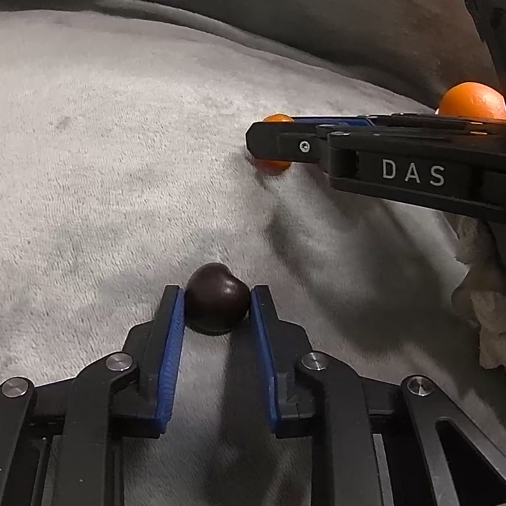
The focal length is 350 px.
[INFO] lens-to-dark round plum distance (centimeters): 11
